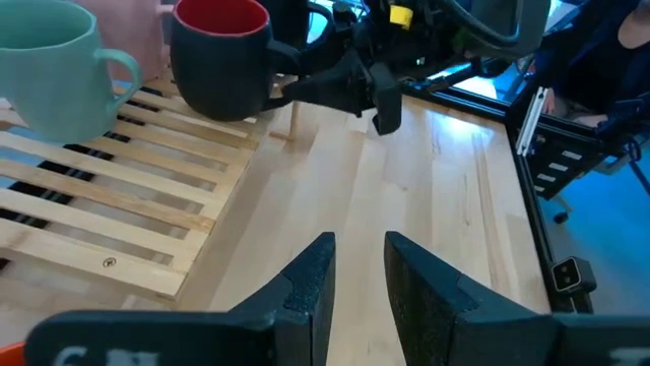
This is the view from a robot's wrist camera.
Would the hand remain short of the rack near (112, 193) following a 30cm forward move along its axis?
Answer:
nope
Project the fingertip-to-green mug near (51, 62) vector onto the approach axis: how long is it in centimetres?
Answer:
16.2
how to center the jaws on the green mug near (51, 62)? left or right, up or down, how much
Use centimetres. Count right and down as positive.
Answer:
[-21.7, -6.0]
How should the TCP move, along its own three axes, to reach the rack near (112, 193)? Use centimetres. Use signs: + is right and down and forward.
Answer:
[-19.6, 4.6, 16.4]
